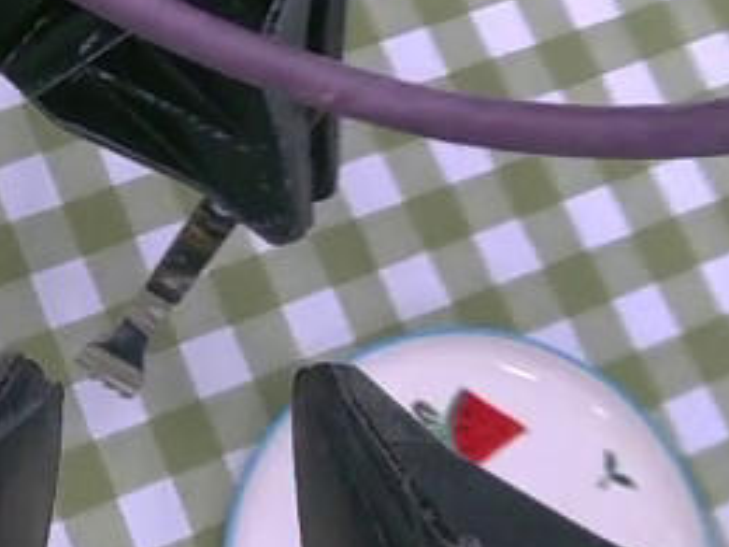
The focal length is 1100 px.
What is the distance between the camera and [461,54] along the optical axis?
1.739 ft

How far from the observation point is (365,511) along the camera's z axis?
95 millimetres

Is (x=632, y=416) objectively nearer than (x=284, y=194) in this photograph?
No

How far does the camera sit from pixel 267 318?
0.476m

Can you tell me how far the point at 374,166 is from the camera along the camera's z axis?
50.5 centimetres

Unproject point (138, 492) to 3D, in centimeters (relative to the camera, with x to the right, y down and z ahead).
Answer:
(-9.3, 8.9, 44.5)

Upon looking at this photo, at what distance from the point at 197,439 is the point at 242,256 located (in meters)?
0.081

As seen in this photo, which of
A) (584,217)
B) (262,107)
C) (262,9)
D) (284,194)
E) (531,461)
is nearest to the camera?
(262,9)

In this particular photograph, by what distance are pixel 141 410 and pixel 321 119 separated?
0.730 ft

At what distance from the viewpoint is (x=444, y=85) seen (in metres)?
0.524

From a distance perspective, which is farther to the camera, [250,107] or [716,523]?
[716,523]

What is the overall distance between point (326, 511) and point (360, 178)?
0.389m

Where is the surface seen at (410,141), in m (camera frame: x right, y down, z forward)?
(0.020, -0.061, 0.513)

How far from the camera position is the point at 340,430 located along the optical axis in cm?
11.3

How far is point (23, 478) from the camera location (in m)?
0.121

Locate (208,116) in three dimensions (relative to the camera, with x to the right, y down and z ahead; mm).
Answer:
(-35, -35, 243)

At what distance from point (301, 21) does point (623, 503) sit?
0.332 meters

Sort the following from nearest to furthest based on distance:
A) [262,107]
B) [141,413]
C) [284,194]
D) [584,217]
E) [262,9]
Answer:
1. [262,9]
2. [262,107]
3. [284,194]
4. [141,413]
5. [584,217]

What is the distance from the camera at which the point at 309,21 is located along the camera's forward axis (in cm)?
24.6

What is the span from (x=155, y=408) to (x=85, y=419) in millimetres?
29

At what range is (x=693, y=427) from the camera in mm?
516

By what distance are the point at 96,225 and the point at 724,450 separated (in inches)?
11.58
